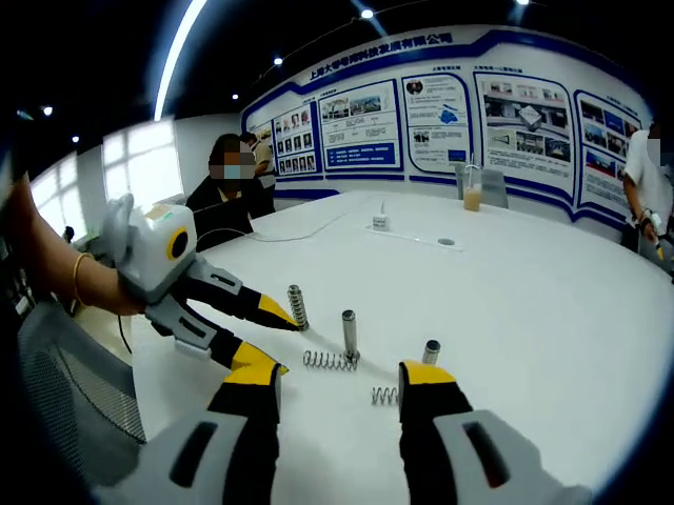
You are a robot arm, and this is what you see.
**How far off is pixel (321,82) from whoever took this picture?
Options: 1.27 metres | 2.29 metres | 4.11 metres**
2.29 metres

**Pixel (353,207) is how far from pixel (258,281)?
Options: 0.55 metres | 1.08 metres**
0.55 metres

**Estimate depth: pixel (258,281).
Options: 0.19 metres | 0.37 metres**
0.37 metres

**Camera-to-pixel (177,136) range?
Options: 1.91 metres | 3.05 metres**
3.05 metres

